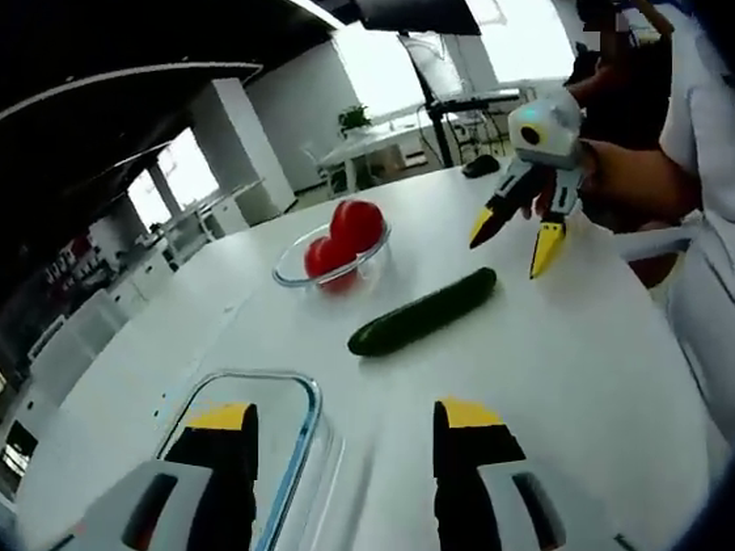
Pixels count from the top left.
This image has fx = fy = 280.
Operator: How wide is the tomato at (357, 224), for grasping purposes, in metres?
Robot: Approx. 0.063 metres.
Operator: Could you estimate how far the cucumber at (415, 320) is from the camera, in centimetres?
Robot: Approx. 24.5 centimetres.
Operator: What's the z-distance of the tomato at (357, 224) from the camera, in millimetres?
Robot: Approx. 321 millimetres.
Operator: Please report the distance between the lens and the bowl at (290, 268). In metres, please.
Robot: Approx. 0.383 metres.
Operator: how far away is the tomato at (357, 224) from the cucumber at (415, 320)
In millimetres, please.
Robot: Approx. 134 millimetres.
